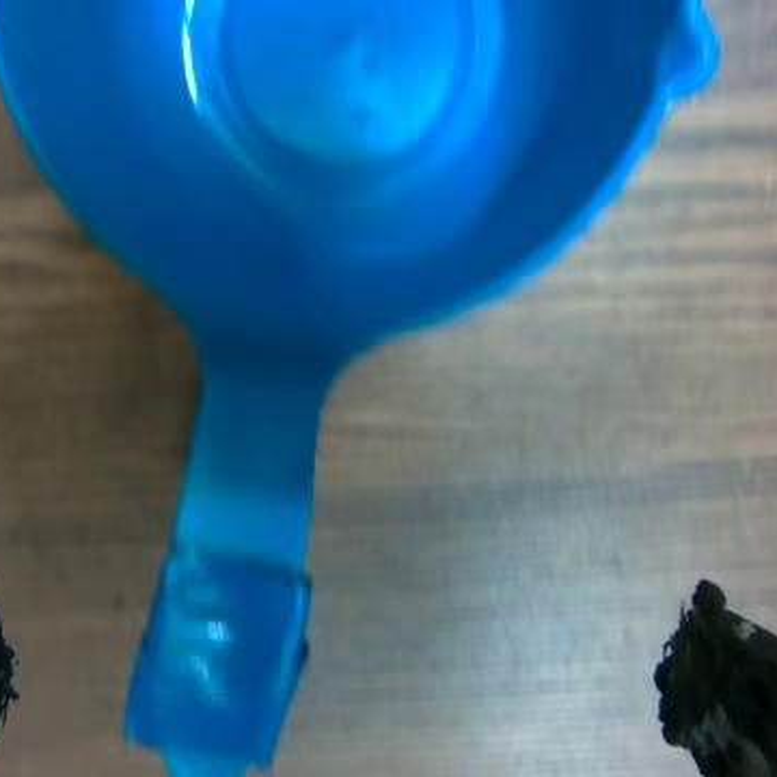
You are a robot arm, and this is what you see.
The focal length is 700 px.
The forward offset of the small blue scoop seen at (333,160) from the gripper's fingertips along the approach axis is 2.6in.
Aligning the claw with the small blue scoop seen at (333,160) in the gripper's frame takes 0.1in left and 2.1in up.
